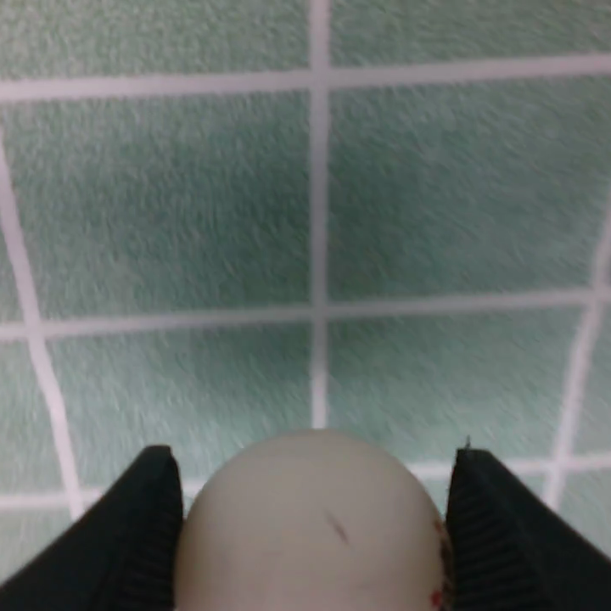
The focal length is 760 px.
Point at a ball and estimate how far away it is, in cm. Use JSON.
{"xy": [316, 533], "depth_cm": 9.1}
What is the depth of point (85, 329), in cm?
11.0
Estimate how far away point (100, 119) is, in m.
0.10
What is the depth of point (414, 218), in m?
0.10
